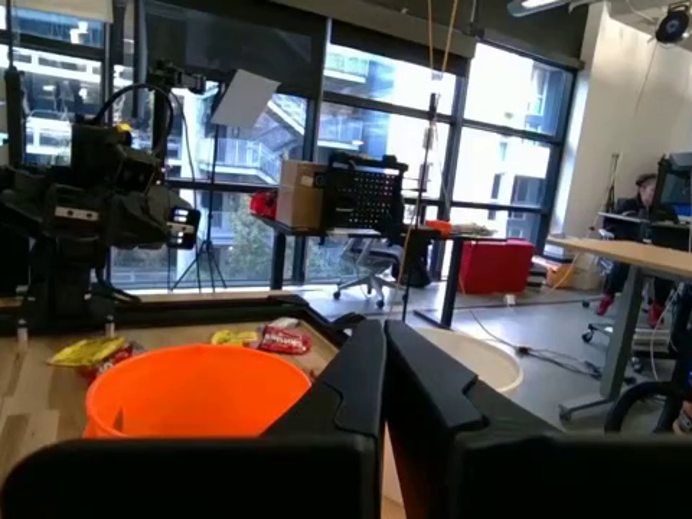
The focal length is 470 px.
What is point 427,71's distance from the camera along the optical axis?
12.891 ft

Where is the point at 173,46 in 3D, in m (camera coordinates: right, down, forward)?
(-1.094, -1.349, 2.942)

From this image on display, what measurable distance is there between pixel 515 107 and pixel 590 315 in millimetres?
2087

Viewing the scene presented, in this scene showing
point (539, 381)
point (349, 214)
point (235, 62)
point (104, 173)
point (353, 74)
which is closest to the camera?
point (104, 173)

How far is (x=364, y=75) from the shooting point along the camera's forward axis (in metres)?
3.703

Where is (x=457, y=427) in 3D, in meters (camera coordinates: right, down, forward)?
(0.015, 0.022, 0.061)

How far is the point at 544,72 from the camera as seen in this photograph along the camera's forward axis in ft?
14.576

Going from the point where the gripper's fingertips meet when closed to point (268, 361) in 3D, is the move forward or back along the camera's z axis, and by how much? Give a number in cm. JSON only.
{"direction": "forward", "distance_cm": 28.7}

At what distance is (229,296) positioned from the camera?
2.920 feet

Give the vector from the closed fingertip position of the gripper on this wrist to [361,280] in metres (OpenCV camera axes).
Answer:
(0.124, 0.166, 4.036)

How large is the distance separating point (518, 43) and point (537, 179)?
133.6 centimetres

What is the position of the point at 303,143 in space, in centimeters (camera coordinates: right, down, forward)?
(-33.7, -92.0, 370.9)

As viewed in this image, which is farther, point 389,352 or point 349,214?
point 349,214

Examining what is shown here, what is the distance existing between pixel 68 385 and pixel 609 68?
16.965ft

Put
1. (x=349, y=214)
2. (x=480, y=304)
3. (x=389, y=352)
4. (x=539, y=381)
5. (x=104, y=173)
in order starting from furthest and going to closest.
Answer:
(x=480, y=304) → (x=539, y=381) → (x=349, y=214) → (x=104, y=173) → (x=389, y=352)

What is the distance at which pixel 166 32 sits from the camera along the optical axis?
2.903 m

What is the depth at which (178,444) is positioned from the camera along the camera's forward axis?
3.5cm

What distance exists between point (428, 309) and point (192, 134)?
2.330 metres

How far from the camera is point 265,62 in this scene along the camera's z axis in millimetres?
3221

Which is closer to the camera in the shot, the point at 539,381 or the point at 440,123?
the point at 539,381

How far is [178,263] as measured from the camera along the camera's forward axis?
3.659 m

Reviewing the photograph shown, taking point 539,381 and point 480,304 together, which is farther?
point 480,304

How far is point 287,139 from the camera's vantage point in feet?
11.998

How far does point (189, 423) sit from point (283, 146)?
344.7 cm

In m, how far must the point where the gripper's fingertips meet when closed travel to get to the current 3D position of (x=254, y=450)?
0.077

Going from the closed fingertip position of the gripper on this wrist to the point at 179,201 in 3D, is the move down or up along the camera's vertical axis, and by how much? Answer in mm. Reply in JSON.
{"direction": "up", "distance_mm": 94}

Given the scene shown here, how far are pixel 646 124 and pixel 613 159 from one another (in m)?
0.486
